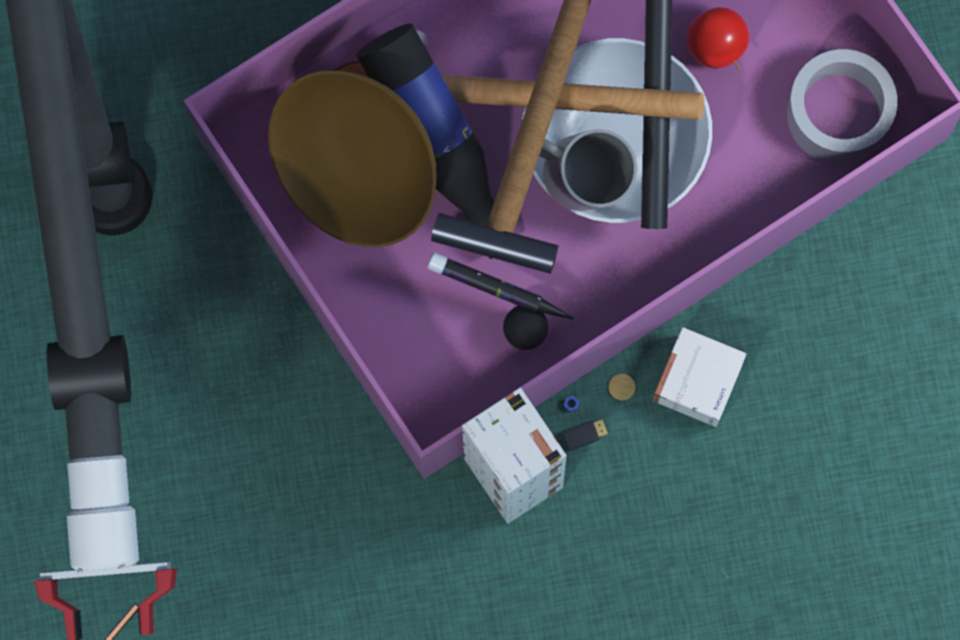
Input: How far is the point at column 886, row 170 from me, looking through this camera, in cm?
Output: 310 centimetres.
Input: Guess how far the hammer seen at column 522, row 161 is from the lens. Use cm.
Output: 295 centimetres.
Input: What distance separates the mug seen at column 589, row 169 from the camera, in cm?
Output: 307 centimetres.
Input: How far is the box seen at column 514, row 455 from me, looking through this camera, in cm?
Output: 290 centimetres.
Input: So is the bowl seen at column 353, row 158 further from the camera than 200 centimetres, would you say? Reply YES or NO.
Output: YES.
